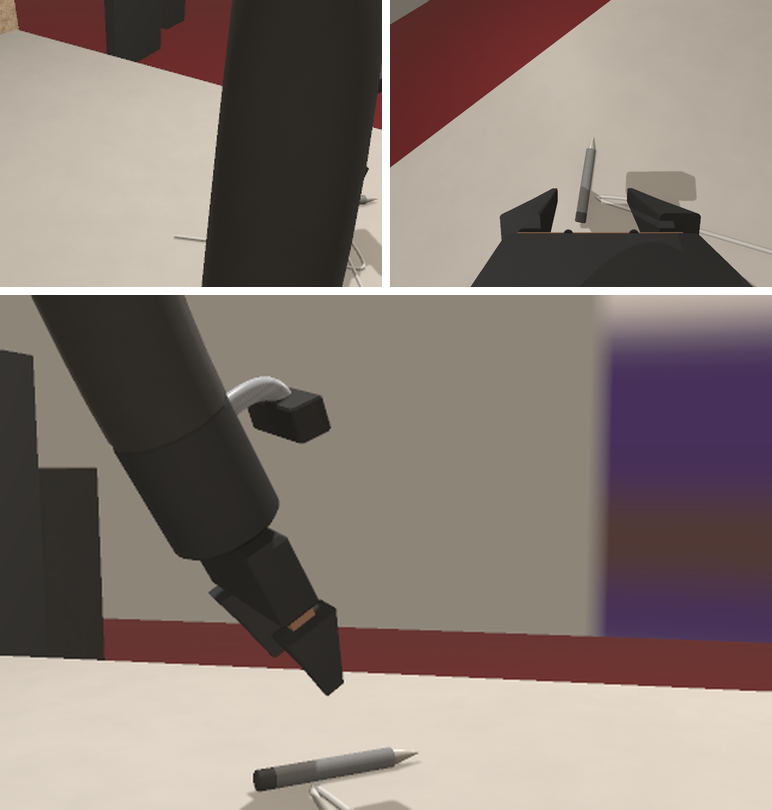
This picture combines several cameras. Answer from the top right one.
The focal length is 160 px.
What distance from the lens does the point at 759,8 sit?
1.065ft

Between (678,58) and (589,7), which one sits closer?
(678,58)

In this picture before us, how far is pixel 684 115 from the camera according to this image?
0.261m

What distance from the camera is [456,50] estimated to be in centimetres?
197.3

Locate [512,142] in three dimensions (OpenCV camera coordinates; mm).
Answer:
(-127, -2, 301)

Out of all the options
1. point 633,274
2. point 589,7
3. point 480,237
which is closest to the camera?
point 633,274

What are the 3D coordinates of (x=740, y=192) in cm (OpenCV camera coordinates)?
(20.3, 6.3, 20.6)

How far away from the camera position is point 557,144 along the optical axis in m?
0.282

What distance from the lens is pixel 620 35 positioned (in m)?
0.366

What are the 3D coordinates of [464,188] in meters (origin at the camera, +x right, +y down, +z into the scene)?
(-0.201, 0.078, 0.280)

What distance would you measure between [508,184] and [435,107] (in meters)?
1.940

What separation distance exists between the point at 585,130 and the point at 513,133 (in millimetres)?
139

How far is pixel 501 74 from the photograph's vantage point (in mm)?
1634

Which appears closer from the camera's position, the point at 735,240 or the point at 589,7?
the point at 735,240

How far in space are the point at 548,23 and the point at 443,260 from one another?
2.228m

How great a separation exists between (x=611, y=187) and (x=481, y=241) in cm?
20.7

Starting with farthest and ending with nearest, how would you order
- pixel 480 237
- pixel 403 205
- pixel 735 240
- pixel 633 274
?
pixel 403 205
pixel 480 237
pixel 735 240
pixel 633 274

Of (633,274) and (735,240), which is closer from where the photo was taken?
(633,274)

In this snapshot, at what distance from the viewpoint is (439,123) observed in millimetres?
1505

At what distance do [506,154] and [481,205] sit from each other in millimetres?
91

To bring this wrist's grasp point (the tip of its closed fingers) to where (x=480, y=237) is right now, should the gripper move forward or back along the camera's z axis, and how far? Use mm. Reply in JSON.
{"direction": "forward", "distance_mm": 90}

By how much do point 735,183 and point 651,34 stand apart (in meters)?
0.323

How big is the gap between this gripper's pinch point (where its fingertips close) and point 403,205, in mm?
361

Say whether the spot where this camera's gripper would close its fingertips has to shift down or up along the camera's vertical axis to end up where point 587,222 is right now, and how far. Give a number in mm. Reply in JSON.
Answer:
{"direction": "down", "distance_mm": 61}

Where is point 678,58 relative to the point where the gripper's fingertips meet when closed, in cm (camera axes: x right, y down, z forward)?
(17.7, -21.2, 15.8)

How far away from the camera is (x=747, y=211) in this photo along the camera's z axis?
0.646 feet

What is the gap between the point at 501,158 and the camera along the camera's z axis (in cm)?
29.1
